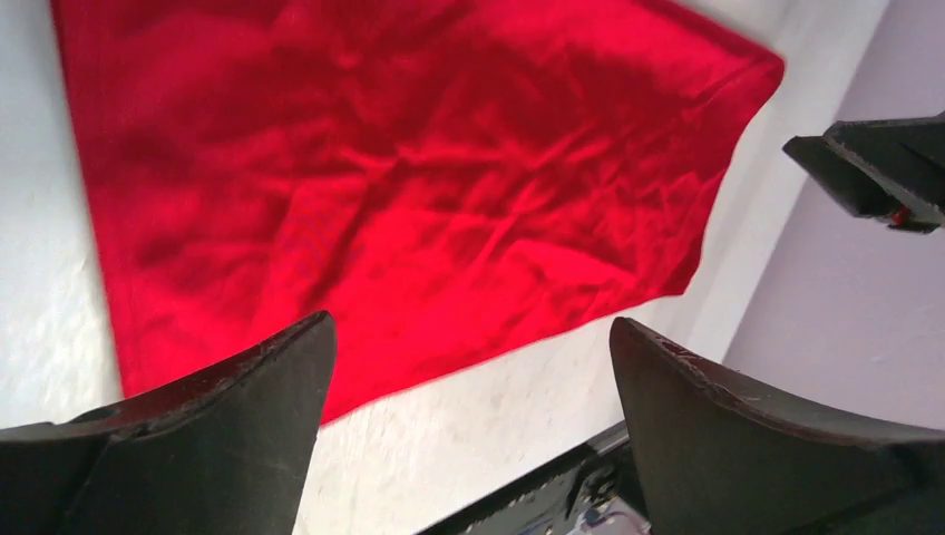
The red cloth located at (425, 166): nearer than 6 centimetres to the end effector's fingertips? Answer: No.
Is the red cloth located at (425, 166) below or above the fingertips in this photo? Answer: Above.
